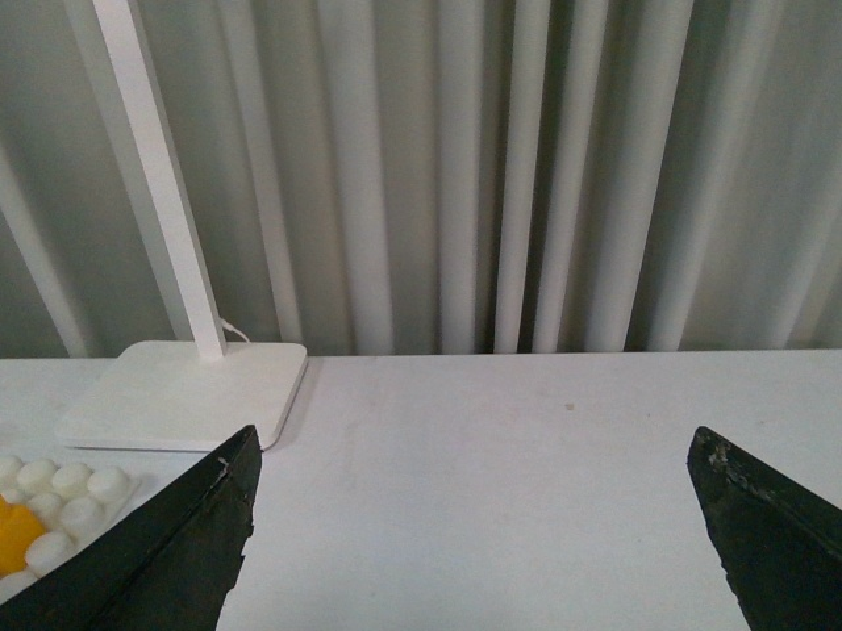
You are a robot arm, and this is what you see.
Is the gap between the fingertips and the yellow block at pixel (21,526) smaller than 620 millimetres? Answer yes or no. Yes.
